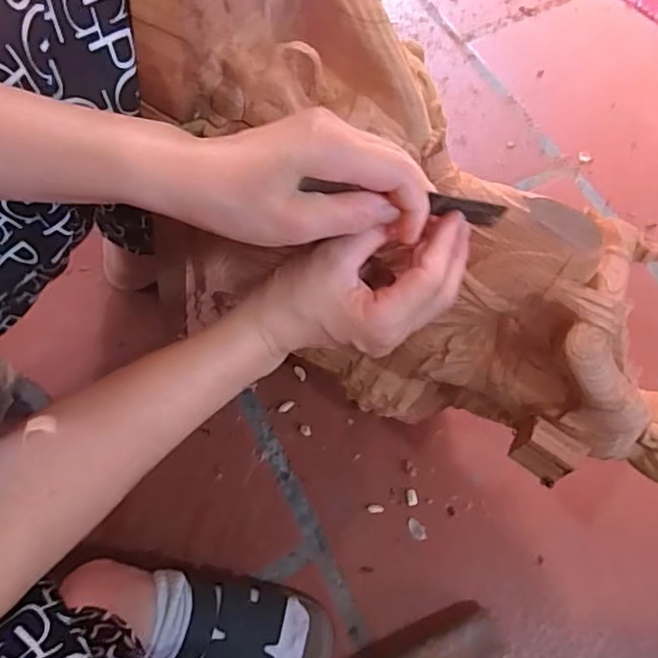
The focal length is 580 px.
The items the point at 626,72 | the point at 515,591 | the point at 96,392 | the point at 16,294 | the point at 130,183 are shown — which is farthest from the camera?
the point at 626,72

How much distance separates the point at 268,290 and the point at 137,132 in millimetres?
107

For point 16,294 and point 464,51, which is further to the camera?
point 464,51

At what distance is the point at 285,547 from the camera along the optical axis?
59.4 centimetres

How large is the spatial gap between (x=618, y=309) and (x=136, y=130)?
298mm

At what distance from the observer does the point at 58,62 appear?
303 mm

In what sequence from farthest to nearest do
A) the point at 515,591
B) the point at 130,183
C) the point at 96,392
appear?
the point at 515,591 > the point at 96,392 > the point at 130,183

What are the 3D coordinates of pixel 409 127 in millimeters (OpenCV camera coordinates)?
(49, -124, 344)

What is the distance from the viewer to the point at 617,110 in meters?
0.809

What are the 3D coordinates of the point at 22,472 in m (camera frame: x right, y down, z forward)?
(-0.155, 0.071, 0.303)

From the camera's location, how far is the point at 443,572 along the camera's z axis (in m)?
0.587

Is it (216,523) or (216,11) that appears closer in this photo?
(216,11)

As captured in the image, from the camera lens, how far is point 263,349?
0.327m

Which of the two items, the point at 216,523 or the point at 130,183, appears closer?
the point at 130,183

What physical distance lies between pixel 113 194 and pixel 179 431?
131 millimetres

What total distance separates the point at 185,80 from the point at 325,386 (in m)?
0.399

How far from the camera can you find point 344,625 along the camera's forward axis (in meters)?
0.571

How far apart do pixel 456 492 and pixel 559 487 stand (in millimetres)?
110

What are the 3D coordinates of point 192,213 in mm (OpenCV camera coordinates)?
(-65, -57, 274)

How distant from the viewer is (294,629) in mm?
534

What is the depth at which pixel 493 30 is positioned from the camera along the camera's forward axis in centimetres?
86.3

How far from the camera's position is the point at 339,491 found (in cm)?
61.2

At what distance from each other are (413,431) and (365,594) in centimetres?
16.5
